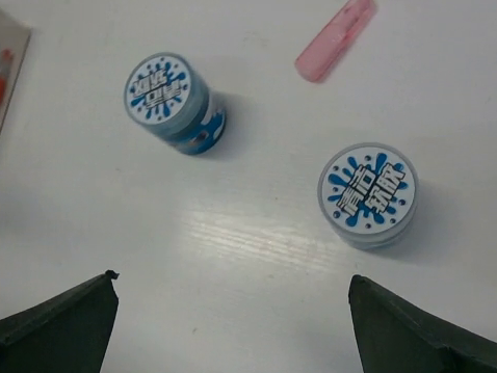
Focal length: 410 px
Give the lateral move that would center the gripper on the small pink bar.
A: left: 63 mm
B: right: 63 mm
-> B: right: 63 mm
Forward distance along the gripper's axis, fingertips to the small pink bar?
A: 478 mm
B: 258 mm
-> B: 258 mm
